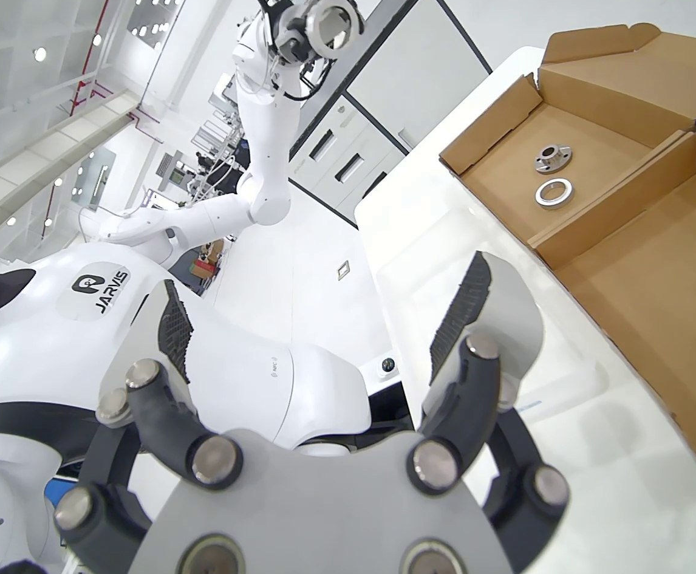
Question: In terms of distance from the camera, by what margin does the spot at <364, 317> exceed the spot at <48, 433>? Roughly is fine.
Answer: 166 cm.

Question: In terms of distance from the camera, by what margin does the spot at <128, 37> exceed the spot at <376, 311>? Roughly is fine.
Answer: 219 cm.

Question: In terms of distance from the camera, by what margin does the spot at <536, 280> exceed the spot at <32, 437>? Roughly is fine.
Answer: 15 cm.

